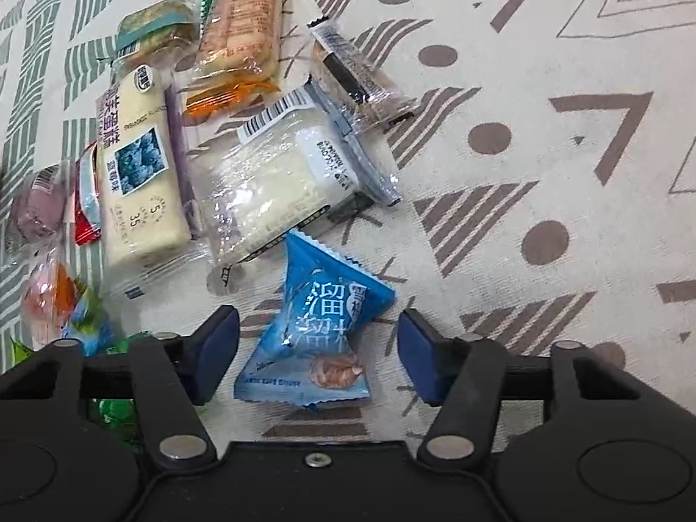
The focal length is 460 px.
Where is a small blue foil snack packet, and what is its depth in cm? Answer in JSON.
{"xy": [303, 362], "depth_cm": 14.0}
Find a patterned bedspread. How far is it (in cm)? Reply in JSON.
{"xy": [591, 164], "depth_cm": 14.5}
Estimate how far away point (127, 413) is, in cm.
13.6
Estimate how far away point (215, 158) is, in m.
0.215
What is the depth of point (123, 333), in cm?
19.6
